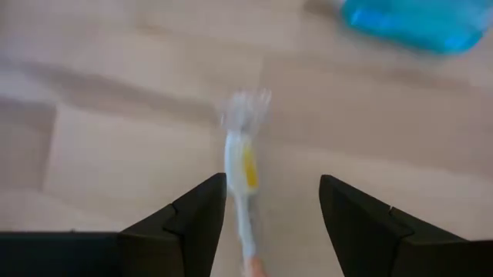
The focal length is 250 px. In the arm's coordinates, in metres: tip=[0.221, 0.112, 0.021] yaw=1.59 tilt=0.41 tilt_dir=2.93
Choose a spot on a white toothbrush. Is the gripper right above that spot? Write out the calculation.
White toothbrush: pixel (246, 166)
Where the gripper would land: (261, 177)
Error right in the picture ≈ -0.009 m
Error up in the picture ≈ 0.006 m
Picture right, in the arm's axes = (cos(yaw), sin(yaw)) = (cos(1.59), sin(1.59)) = (-0.019, 1.000)
Picture up, in the arm's axes = (-sin(yaw), cos(yaw)) = (-1.000, -0.019)
Move = error right × picture right + error up × picture up = -0.009 × (-0.019, 1.000) + 0.006 × (-1.000, -0.019) = (-0.006, -0.009) m
Goal = tip + move = (0.221, 0.112) + (-0.006, -0.009) = (0.215, 0.103) m
Length of the move = √((-0.006)² + (-0.009)²) = 0.011 m
Lined up (within 0.02 m)? 0.011 < 0.02, so yes
